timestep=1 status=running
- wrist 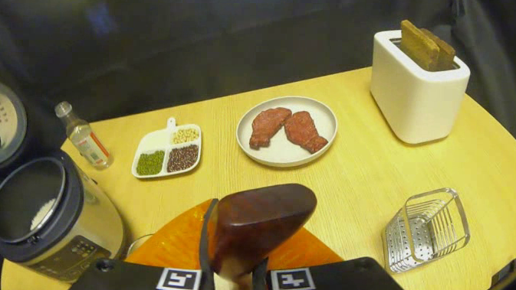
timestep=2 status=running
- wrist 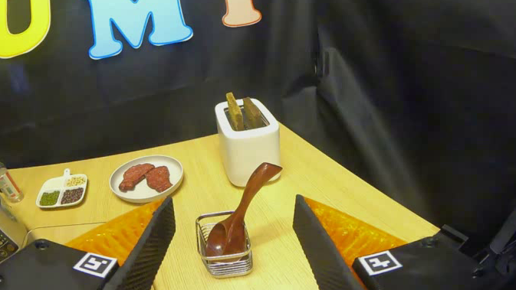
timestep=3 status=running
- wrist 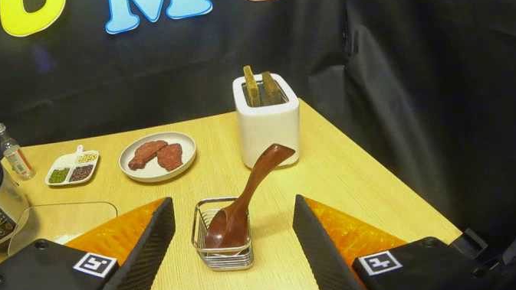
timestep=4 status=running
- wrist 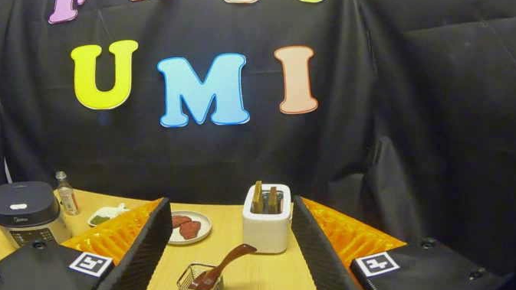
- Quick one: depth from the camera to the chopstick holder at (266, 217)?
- 0.579 metres.
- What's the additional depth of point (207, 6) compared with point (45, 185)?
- 0.321 metres.
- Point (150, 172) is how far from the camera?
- 0.925 metres.
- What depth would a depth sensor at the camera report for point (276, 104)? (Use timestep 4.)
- 0.953 metres.
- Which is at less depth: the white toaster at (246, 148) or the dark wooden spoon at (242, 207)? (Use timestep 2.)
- The dark wooden spoon.
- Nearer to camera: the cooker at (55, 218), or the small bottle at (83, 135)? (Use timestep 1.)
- The cooker.
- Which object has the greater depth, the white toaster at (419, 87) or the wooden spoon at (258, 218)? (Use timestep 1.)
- The white toaster.
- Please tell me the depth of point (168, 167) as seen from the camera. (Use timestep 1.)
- 0.461 metres.
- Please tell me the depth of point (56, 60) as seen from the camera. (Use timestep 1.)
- 0.473 metres.
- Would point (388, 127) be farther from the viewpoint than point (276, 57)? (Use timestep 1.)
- No.
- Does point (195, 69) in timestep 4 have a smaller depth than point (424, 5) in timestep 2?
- No.
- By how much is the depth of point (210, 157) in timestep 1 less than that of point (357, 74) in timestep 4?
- 0.467 metres.
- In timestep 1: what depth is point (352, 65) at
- 0.671 metres.
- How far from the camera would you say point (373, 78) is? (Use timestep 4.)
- 0.944 metres.
